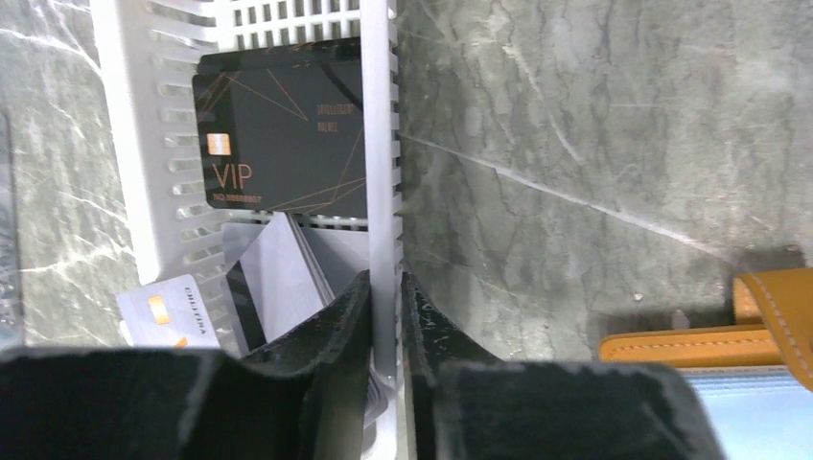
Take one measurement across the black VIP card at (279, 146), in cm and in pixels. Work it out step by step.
Physical size ≈ 5.5 cm
Edges: (276, 66), (282, 211)
Size in the image = √((282 − 276)² + (211 − 66)²) = 145 px
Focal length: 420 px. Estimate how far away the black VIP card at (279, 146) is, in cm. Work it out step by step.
Depth = focal length × physical size / size in the image = 420 × 5.5 / 145 = 15.9 cm
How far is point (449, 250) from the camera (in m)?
0.161
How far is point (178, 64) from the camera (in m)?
0.162
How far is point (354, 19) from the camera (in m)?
0.150
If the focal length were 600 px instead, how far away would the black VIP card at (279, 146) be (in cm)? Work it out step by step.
Depth = focal length × physical size / size in the image = 600 × 5.5 / 145 = 22.8 cm
